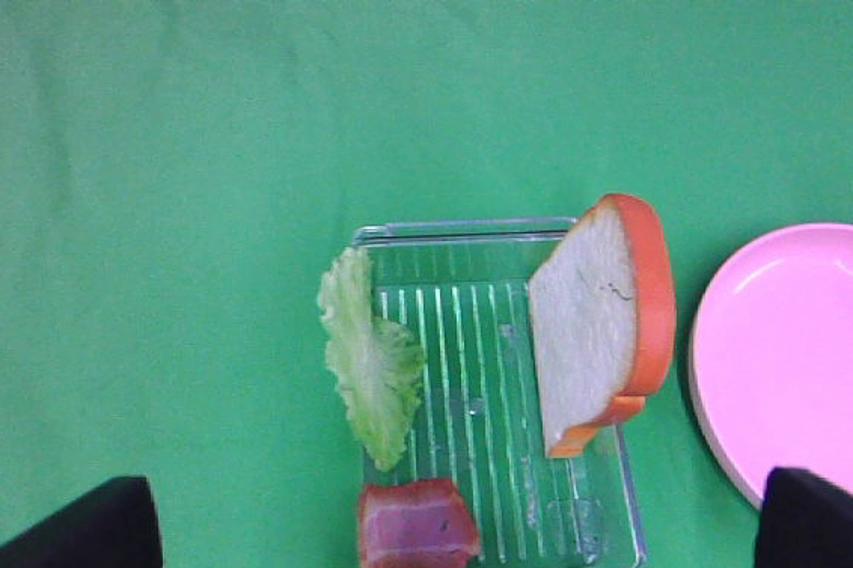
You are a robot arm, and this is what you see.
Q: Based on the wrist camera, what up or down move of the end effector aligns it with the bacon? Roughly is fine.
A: The gripper's vertical error to the bacon, expressed in its own frame, is 17cm down.
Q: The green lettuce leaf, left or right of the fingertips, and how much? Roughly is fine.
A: Laterally, the green lettuce leaf lies away from the gripper tips by 4cm to the left.
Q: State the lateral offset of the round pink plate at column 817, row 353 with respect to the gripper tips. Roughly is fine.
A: Laterally, the round pink plate lies away from the gripper tips by 22cm to the right.
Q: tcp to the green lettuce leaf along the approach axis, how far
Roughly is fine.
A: To be level with the green lettuce leaf, the gripper must still advance 27cm.
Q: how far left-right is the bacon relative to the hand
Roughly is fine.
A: With respect to the gripper tips, the lateral displacement of the bacon is 2cm to the left.
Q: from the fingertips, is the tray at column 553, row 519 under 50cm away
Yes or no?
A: yes
